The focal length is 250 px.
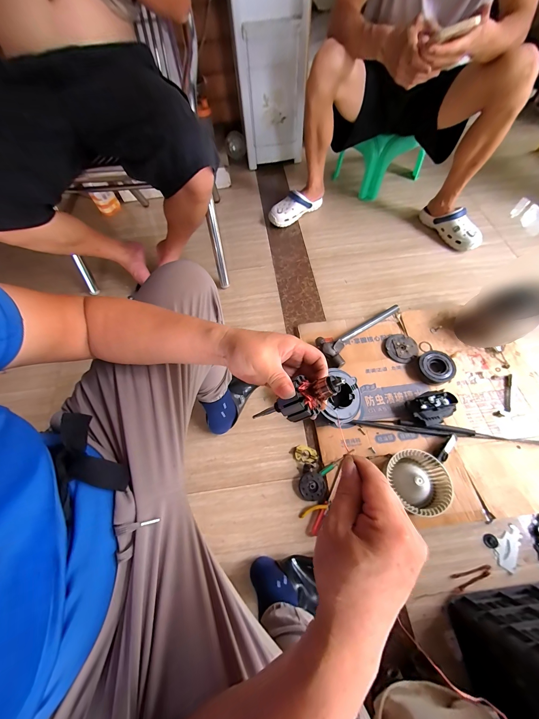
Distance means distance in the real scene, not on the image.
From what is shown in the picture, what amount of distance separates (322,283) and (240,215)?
56.6 cm

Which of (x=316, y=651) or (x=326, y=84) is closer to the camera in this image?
(x=316, y=651)

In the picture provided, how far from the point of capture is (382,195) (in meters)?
1.29

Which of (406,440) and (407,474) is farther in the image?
(406,440)

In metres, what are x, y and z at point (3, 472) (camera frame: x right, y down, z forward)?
(-0.219, 0.093, 0.208)

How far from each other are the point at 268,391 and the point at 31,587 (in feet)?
2.10

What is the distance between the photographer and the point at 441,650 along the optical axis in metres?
0.53

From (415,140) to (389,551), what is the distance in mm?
1521

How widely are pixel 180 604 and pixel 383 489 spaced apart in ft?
0.95

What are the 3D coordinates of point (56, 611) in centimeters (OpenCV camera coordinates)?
(-20.4, 24.2, 24.3)

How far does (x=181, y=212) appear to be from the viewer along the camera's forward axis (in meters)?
0.74

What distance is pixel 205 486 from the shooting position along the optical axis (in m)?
0.71

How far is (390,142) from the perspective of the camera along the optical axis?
1115 millimetres

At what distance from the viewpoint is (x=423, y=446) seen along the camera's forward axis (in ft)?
2.31

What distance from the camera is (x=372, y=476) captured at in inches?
8.46

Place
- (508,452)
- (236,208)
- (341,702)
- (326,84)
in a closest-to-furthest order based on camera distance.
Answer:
1. (341,702)
2. (508,452)
3. (326,84)
4. (236,208)

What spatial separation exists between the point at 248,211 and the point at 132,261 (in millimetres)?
636

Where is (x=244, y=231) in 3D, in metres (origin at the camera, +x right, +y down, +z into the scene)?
(-0.120, -0.605, 1.198)

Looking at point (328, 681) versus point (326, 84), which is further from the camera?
point (326, 84)

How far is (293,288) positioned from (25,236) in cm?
80.2

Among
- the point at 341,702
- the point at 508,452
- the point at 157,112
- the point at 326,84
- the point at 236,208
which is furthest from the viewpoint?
the point at 236,208

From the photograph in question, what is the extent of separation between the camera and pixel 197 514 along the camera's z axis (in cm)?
67.8

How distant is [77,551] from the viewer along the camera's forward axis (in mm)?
277
